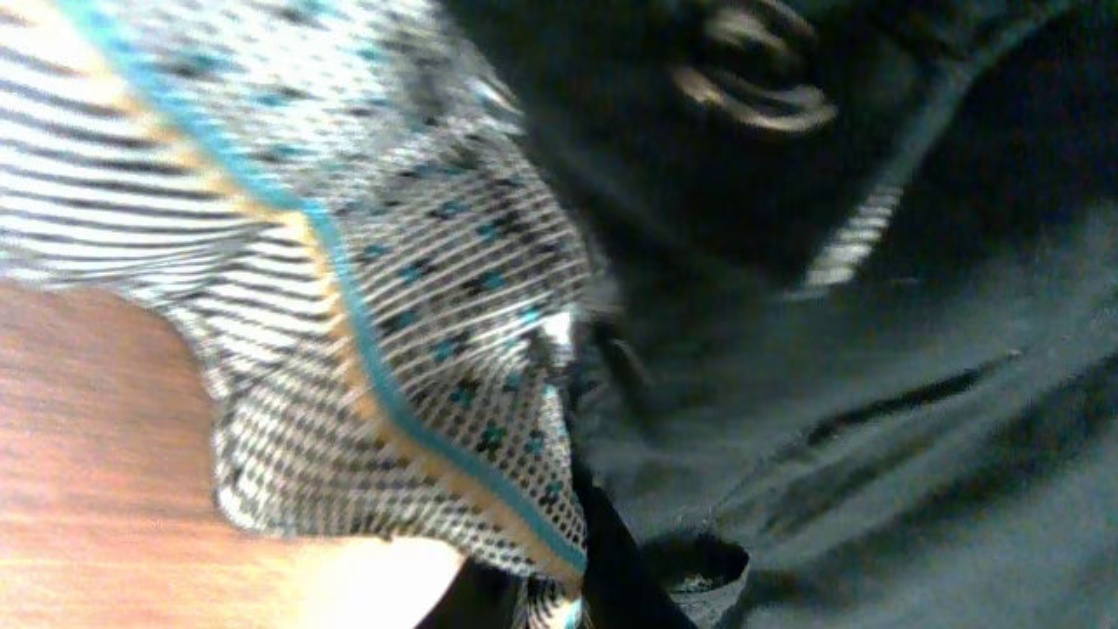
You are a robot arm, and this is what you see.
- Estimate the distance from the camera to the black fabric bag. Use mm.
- ~115 mm
